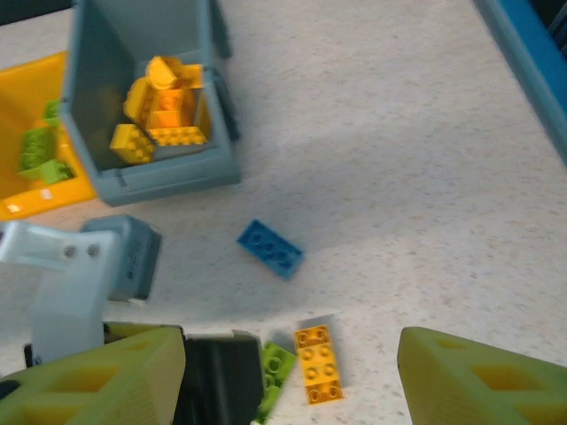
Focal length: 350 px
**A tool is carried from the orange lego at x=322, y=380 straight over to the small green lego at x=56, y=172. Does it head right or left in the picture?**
left

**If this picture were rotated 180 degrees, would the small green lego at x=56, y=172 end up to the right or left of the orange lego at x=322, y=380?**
right

